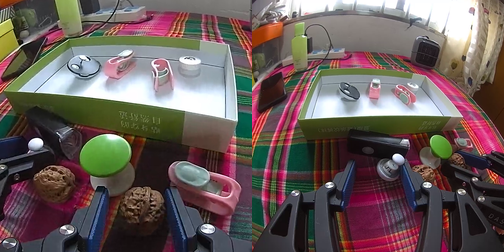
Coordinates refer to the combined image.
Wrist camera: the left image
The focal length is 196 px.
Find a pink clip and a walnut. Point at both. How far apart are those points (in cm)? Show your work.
Pink clip: pixel (203, 186), depth ≈ 11.0 cm
Walnut: pixel (142, 210), depth ≈ 10.5 cm
Difference across the image ≈ 3.9 cm
Depth difference = 11.0 − 10.5 = 0.5 cm
Distance = √(difference across the image² + depth difference²) = √(3.9² + 0.5²) = 3.9 cm
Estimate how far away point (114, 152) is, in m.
0.123
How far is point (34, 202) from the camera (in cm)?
13.7
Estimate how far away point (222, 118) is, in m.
0.122
